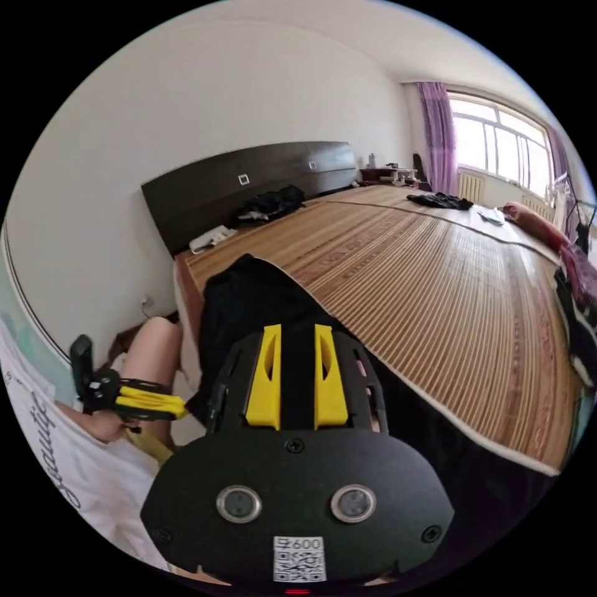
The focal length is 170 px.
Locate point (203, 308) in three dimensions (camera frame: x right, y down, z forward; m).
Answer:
(-0.260, 0.010, 0.447)

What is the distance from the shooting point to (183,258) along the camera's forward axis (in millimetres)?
909

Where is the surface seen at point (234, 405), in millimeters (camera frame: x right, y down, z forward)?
(-25, 40, 61)

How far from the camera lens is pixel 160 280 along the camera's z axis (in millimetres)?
1207

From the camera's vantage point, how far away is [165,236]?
1.014 m

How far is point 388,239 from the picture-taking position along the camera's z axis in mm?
574

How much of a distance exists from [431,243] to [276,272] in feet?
1.851

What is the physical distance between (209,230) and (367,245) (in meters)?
1.179

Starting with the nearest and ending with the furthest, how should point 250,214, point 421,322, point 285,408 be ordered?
point 285,408
point 421,322
point 250,214

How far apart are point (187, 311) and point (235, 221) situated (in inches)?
41.65

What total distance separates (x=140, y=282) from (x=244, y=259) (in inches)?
50.09

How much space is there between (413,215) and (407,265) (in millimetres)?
519

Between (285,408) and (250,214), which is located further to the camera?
(250,214)

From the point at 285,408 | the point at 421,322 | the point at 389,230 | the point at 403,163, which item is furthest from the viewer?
the point at 403,163

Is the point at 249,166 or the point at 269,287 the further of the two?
the point at 249,166

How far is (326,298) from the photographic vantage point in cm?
40.8

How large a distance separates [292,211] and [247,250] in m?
0.560

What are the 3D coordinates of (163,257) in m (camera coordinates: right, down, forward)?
(-1.076, -0.386, 1.142)

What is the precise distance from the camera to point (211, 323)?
38.9cm

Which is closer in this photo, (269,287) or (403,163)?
(269,287)

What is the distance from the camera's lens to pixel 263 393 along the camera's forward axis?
67mm

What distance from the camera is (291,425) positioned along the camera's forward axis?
0.718ft

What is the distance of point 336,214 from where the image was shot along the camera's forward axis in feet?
2.886
